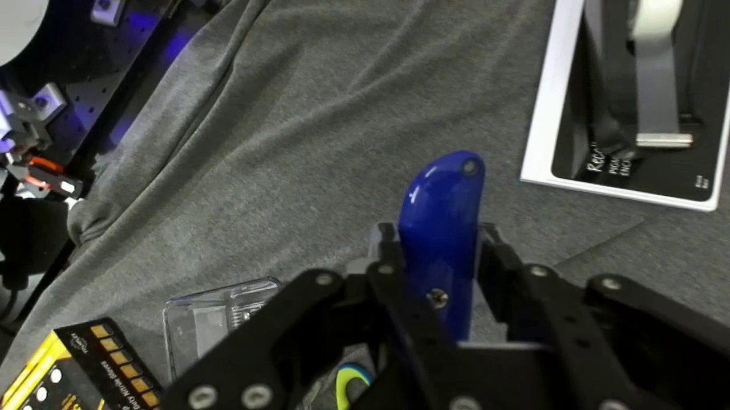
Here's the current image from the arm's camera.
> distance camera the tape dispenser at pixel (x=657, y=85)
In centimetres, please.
24.4cm
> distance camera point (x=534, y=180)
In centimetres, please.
32.0cm
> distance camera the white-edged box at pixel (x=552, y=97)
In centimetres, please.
32.3cm
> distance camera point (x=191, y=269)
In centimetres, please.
40.1cm
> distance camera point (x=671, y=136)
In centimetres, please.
23.2cm
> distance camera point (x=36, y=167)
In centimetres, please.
42.8cm
